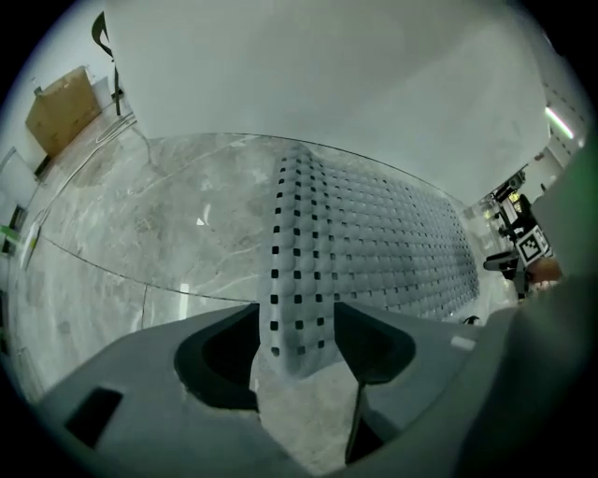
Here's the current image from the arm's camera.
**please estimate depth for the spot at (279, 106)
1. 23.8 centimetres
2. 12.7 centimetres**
1.

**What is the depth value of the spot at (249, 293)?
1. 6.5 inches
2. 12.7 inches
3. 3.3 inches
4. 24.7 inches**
1.

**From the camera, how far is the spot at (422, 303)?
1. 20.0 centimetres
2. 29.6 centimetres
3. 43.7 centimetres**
1.

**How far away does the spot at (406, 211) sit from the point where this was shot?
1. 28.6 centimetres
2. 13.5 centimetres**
1.

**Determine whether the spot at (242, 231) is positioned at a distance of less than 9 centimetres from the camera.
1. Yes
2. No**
2.

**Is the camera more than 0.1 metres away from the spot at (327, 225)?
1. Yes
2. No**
1.

